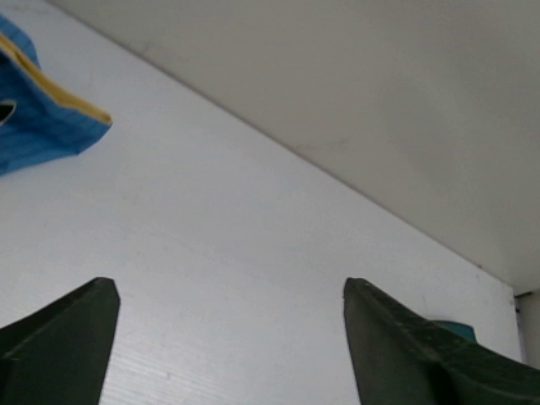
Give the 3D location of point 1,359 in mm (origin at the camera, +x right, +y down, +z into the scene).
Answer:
(-46, 27, 81)

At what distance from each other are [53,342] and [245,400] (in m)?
0.418

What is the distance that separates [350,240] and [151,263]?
0.304 meters

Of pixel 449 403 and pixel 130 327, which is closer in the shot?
pixel 449 403

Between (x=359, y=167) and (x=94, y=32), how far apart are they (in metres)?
0.375

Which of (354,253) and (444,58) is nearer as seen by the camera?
(444,58)

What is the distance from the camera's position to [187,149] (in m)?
0.561

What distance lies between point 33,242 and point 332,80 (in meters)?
0.360

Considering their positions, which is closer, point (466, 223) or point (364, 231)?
point (364, 231)

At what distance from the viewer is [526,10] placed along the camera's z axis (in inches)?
19.22

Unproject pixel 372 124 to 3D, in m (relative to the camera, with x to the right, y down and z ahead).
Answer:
(0.126, -0.095, 0.630)

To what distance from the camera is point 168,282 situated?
18.84 inches

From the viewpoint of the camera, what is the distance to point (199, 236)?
1.718 feet

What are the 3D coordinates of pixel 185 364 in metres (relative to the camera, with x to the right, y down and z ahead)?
(-0.079, 0.151, 0.456)

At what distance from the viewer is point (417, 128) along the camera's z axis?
0.630 metres

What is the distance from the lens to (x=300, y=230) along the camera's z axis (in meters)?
0.625

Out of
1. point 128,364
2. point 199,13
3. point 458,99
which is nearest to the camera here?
point 128,364

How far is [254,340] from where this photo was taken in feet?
1.694

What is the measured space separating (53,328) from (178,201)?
429mm

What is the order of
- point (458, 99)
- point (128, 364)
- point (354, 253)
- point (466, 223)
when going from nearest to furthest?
point (128, 364)
point (458, 99)
point (354, 253)
point (466, 223)

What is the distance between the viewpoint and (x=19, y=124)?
434 millimetres

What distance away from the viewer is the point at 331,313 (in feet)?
1.983

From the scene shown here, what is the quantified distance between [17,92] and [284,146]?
0.341 meters
